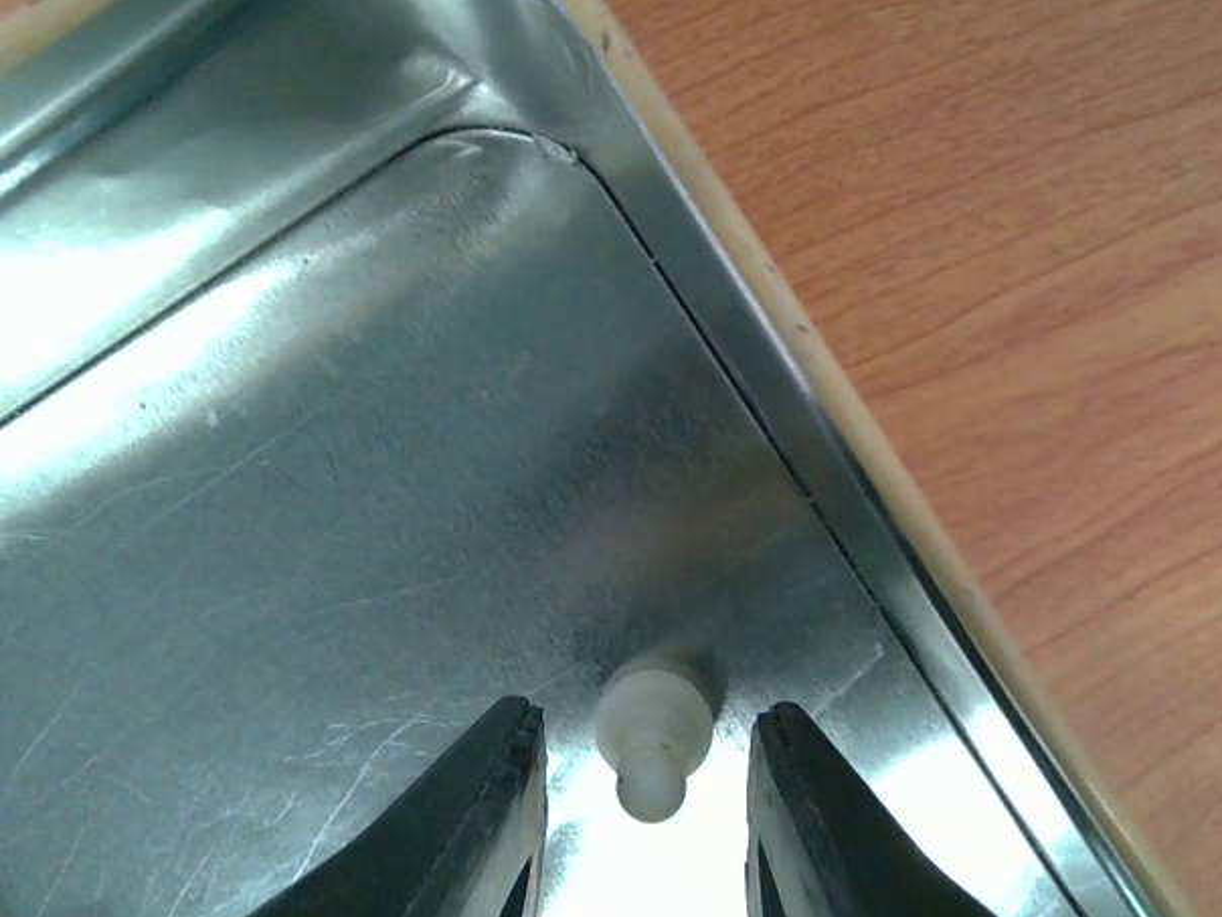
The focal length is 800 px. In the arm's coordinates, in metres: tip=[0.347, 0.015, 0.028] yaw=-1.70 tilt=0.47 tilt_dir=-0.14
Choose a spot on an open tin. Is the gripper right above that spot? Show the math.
Open tin: at (304, 488)
Spot straight below the gripper: (659, 728)
Offset right in the image ≈ -0.049 m
Offset up in the image ≈ 0.030 m
Image right, in the arm's axes = (cos(yaw), sin(yaw)) = (cos(-1.70), sin(-1.70)) = (-0.129, -0.992)
Image up, in the arm's axes = (-sin(yaw), cos(yaw)) = (0.992, -0.129)
Move = offset right * image right + offset up * image up = -0.049 * (-0.129, -0.992) + 0.030 * (0.992, -0.129) = (0.036, 0.045) m
New position = tip + move = (0.347, 0.015) + (0.036, 0.045) = (0.383, 0.060) m
Length of the move = sqrt(0.036^2 + 0.045^2) = 0.058 m
Lined up (within 0.02 m)? 0.058 >= 0.02, so no
